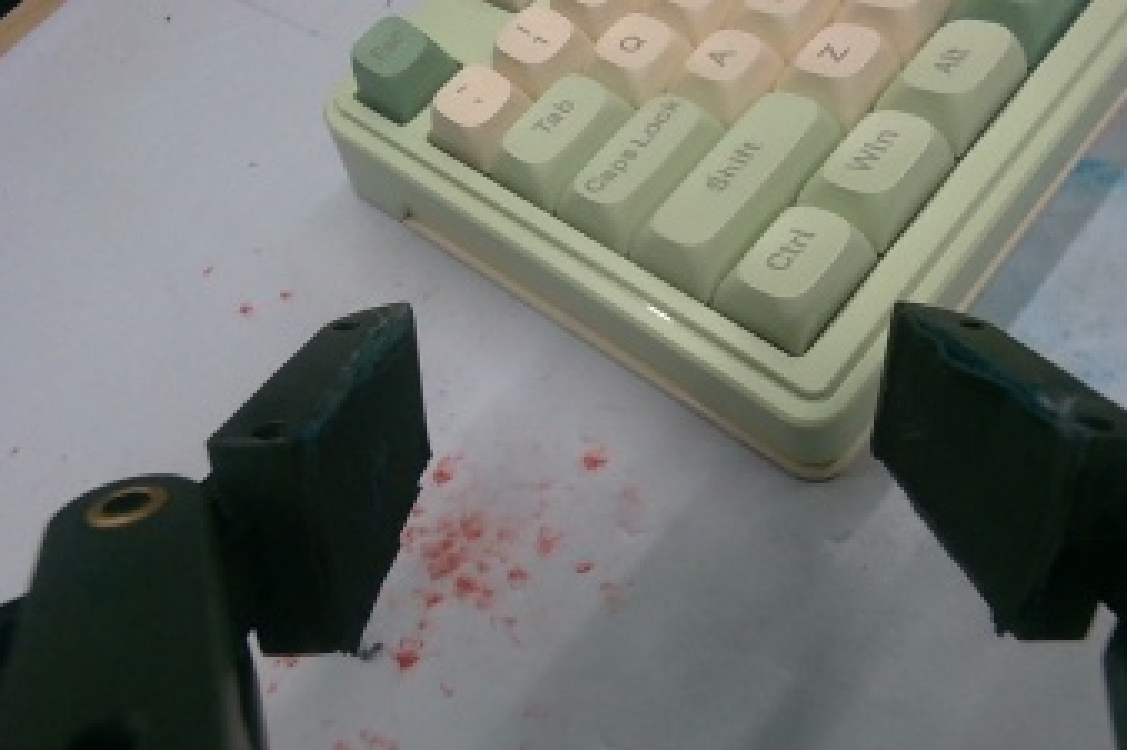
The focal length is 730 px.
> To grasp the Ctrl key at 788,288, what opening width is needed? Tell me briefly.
0.9 inches, roughly.
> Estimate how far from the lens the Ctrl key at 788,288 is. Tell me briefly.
Its depth is about 4.4 inches.
